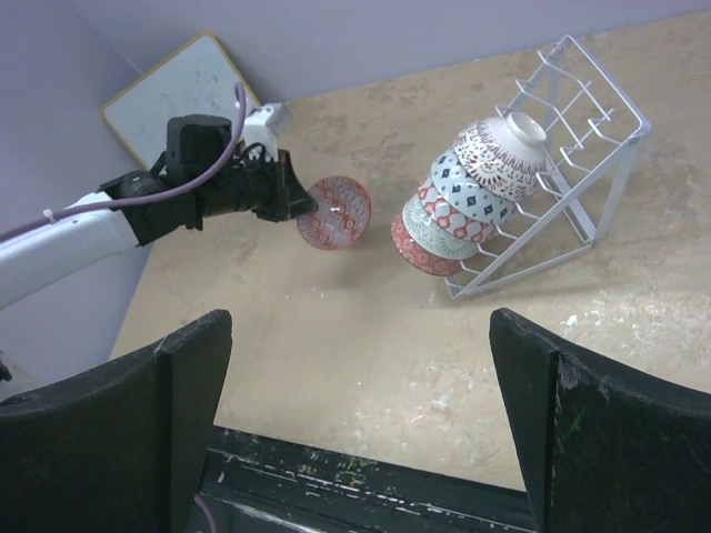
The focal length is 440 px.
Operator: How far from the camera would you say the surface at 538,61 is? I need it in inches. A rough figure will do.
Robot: 29in.
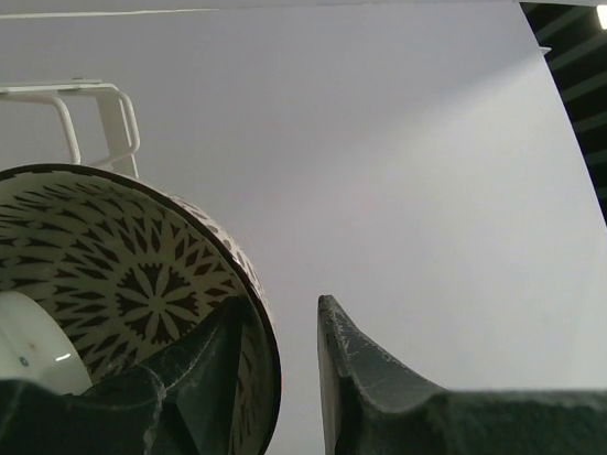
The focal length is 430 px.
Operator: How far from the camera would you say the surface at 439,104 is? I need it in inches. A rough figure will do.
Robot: 26in.
